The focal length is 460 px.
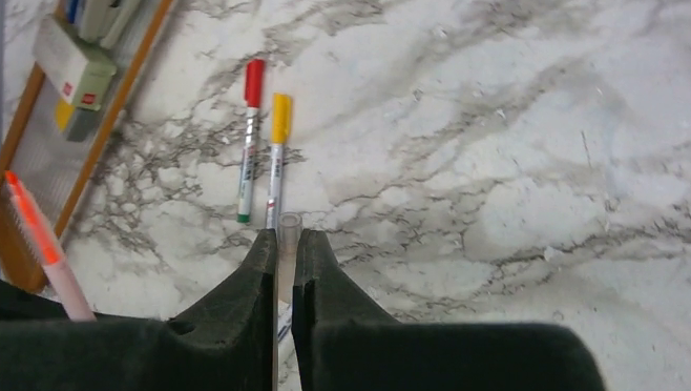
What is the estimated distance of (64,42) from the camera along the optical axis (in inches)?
18.35

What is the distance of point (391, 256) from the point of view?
0.332 meters

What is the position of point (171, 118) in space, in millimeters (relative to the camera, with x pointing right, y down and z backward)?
(-177, -78, -449)

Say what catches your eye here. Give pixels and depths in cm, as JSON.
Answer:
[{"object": "tiny pale plastic cap", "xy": [290, 224], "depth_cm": 37.6}]

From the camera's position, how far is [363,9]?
0.342 m

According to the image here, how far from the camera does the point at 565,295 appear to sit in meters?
0.277

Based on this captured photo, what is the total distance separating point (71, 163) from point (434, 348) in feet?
2.004

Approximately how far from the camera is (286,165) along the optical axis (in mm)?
378

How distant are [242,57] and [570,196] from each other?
11.32 inches

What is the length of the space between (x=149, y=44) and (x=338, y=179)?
9.83 inches

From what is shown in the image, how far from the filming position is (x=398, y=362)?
0.033 m

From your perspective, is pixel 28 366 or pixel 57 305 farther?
pixel 57 305

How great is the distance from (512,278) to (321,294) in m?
0.231

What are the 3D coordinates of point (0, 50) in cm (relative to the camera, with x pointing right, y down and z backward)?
(-51.6, -21.6, -63.5)

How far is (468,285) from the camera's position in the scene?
304mm

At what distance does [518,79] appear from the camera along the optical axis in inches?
11.39

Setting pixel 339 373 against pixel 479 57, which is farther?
pixel 479 57

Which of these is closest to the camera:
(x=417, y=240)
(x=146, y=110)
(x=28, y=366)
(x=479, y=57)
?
(x=28, y=366)
